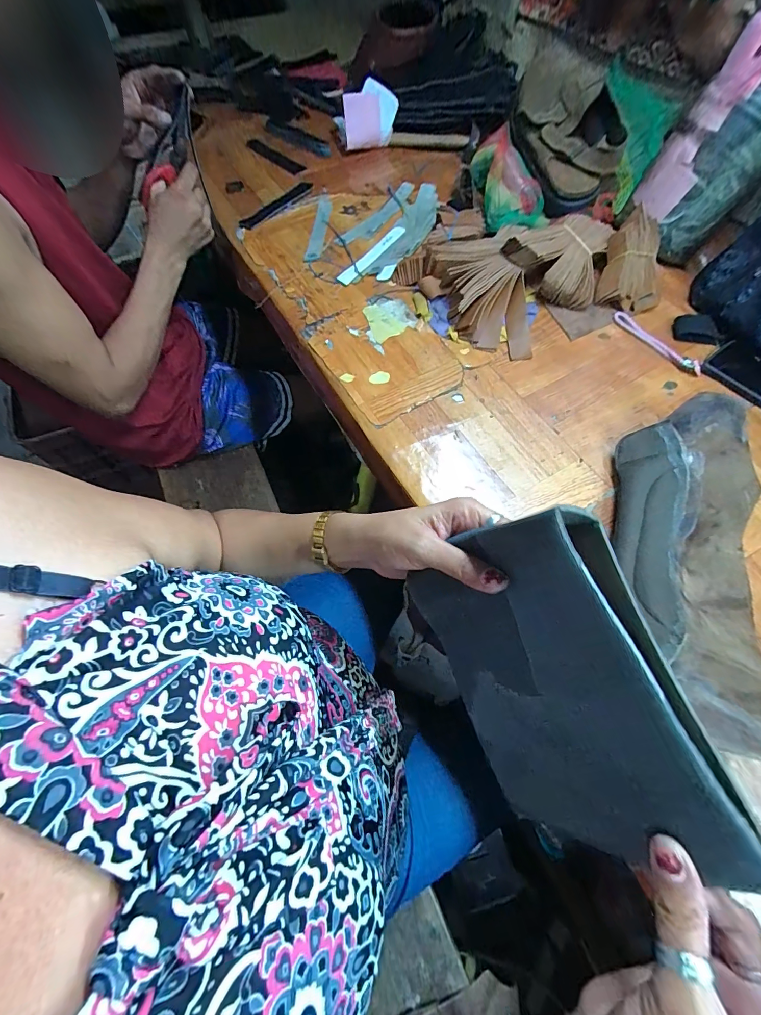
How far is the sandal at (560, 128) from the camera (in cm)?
58.8
